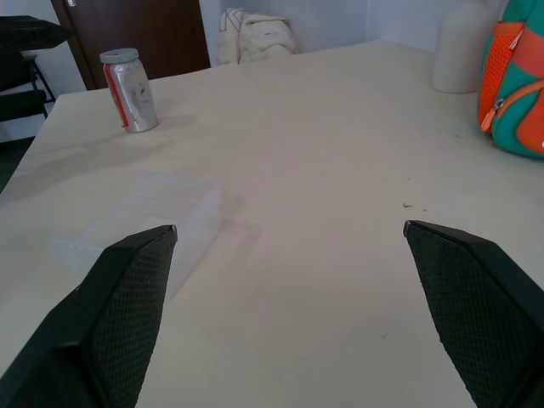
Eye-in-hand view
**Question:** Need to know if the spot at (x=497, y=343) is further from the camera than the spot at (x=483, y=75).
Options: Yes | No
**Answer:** No

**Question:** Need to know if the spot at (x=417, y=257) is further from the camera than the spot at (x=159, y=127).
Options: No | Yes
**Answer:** No

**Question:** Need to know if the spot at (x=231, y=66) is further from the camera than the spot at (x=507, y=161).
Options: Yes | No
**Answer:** Yes

